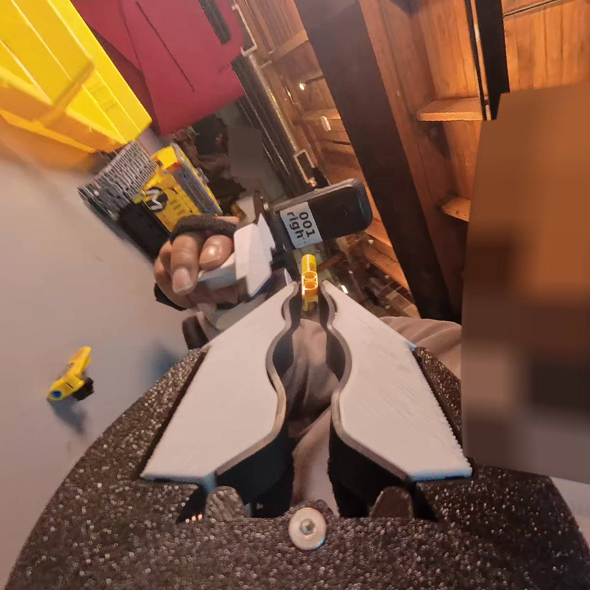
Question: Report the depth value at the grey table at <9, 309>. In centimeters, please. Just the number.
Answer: 19.7

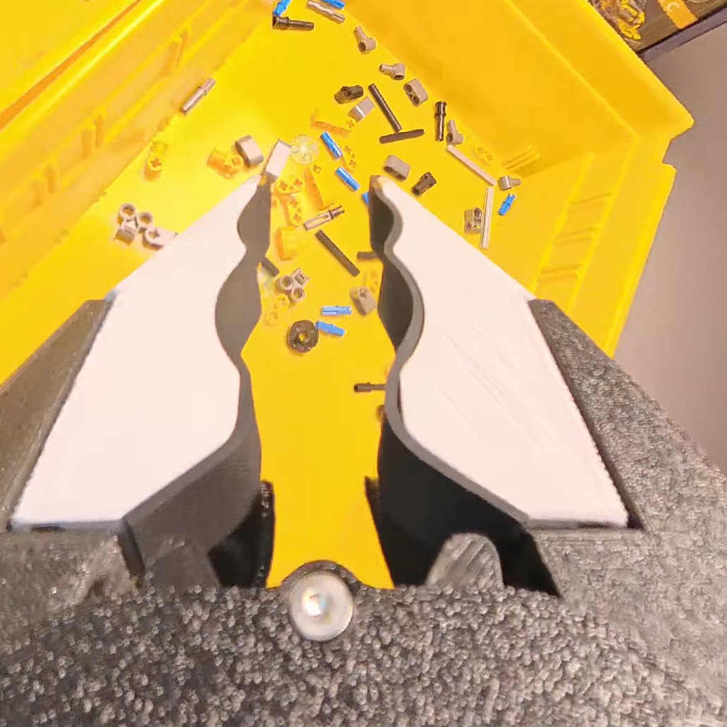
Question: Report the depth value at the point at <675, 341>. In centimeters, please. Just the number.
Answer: 33.5

